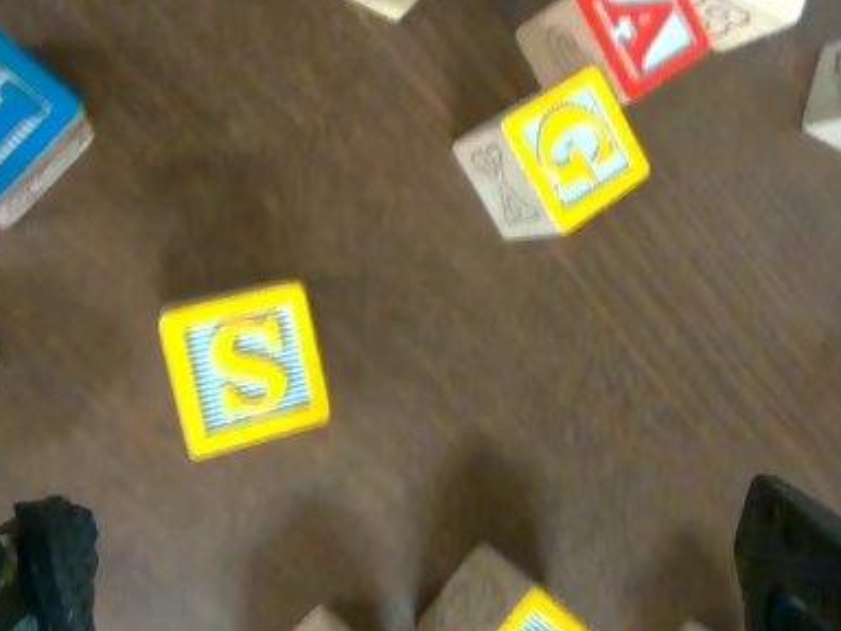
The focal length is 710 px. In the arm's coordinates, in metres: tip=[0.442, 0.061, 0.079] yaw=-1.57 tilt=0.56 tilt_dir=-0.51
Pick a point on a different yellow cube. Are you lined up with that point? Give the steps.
Different yellow cube: at (239, 336)
Where the gripper would land: (283, 422)
Offset right in the image ≈ -0.014 m
Offset up in the image ≈ 0.024 m
Image right, in the arm's axes = (cos(yaw), sin(yaw)) = (cos(-1.57), sin(-1.57)) = (0.001, -1.000)
Image up, in the arm's axes = (-sin(yaw), cos(yaw)) = (1.000, 0.001)
Move = offset right × image right + offset up × image up = -0.014 × (0.001, -1.000) + 0.024 × (1.000, 0.001) = (0.024, 0.014) m
Target = tip + move = (0.442, 0.061) + (0.024, 0.014) = (0.466, 0.075) m
Distance to move = √(0.024² + 0.014²) = 0.028 m
Lined up (within 0.02 m)? 0.028 ≥ 0.02, so no
